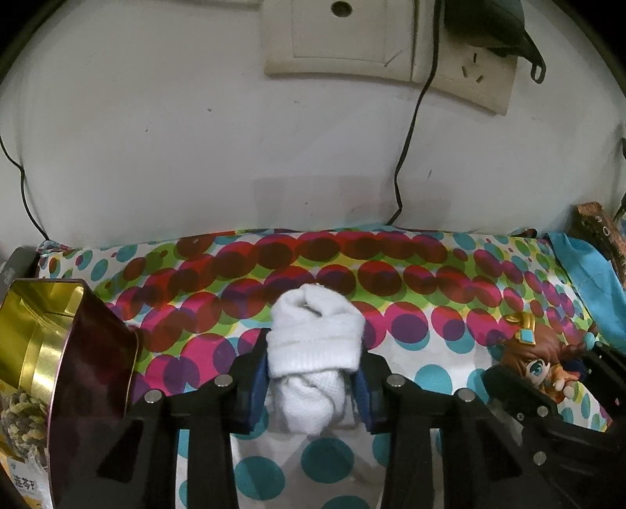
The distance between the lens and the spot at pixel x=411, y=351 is 12.2cm.
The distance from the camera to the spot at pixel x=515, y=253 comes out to 17.4cm.
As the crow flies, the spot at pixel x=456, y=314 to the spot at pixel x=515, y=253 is 12.4cm.
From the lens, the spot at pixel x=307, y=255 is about 16.8cm away.
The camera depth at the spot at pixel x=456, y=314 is 13.5cm.
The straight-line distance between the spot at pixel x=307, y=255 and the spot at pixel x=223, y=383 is 11.0cm.
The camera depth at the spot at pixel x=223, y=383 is 7.6cm.
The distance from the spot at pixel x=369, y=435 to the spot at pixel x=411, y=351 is 5.2cm.
